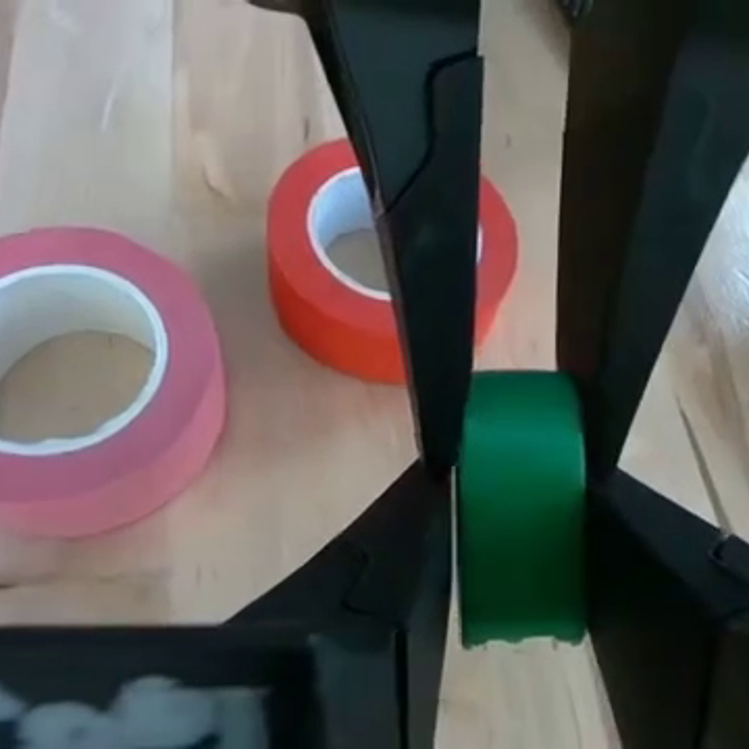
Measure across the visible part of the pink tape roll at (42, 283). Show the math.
True size ≈ 6.4 cm
Opposite edges: (46, 229), (46, 533)
Apparent size = 533 − 229 = 304 px
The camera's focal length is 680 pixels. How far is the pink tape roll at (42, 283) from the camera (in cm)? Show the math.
Depth = focal length × true size / apparent size = 680 × 6.4 / 304 = 14.3 cm
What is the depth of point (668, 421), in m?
0.18
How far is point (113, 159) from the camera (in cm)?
18.7
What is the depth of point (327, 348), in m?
0.16
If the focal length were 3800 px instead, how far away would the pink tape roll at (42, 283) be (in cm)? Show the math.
Depth = focal length × true size / apparent size = 3800 × 6.4 / 304 = 80.0 cm
